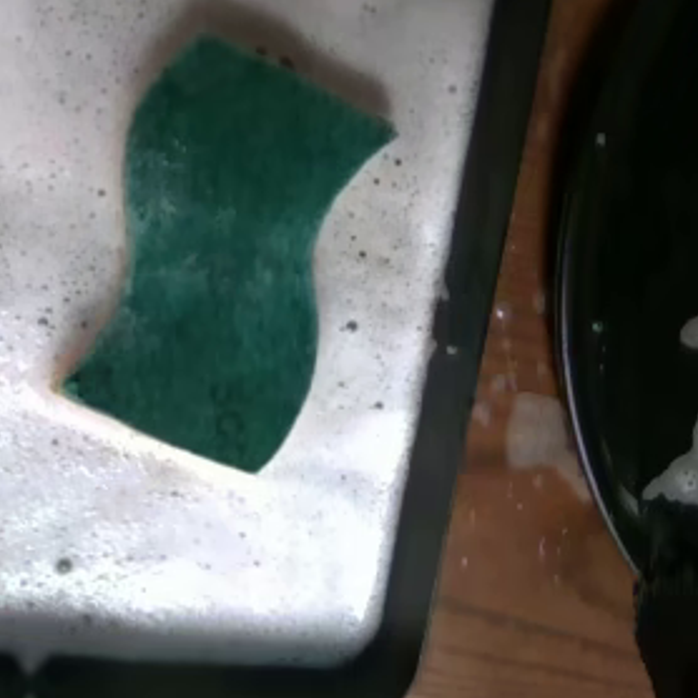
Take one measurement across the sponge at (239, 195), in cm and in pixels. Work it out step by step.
Actual size ≈ 11.7 cm
Opposite edges: (159, 437), (283, 65)
Size in pixels = √((283 − 159)² + (437 − 65)²) = 392 px
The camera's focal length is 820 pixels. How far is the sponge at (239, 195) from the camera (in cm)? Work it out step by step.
Distance from the camera = focal length × actual size ÷ size in pixels = 820 × 11.7 ÷ 392 = 24.5 cm
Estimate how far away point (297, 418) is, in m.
0.258
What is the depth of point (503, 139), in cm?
26.5
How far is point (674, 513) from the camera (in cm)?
30.3
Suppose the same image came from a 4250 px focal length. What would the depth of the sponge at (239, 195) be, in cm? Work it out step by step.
Distance from the camera = focal length × actual size ÷ size in pixels = 4250 × 11.7 ÷ 392 = 126.8 cm
